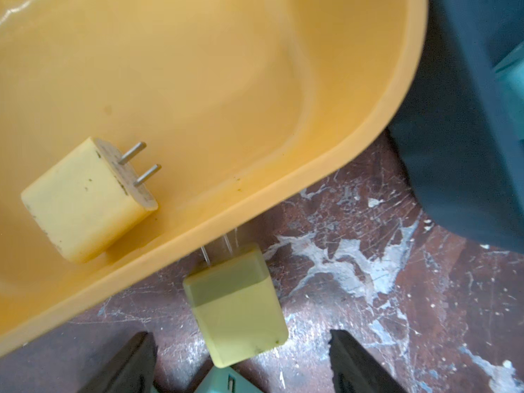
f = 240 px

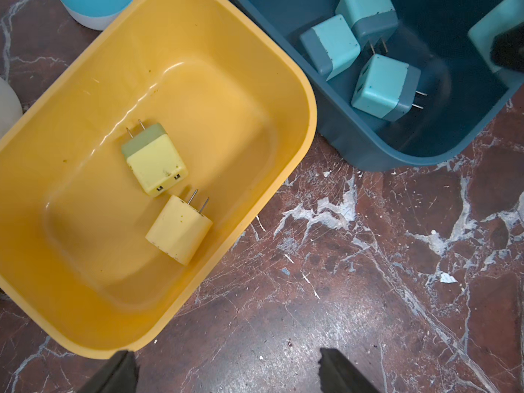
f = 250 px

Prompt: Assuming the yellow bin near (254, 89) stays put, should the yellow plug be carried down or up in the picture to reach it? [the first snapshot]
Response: up

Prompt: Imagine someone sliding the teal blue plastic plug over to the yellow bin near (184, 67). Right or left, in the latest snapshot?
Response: left

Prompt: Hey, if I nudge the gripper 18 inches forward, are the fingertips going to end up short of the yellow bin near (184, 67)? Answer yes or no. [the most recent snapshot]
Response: no

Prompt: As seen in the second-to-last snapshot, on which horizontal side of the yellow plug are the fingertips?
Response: right

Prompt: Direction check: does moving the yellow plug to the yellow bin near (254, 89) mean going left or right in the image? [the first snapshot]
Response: right

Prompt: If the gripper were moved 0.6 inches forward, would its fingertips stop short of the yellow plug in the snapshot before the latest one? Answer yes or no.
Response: yes

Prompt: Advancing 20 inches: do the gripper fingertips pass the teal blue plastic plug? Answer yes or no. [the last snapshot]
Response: yes

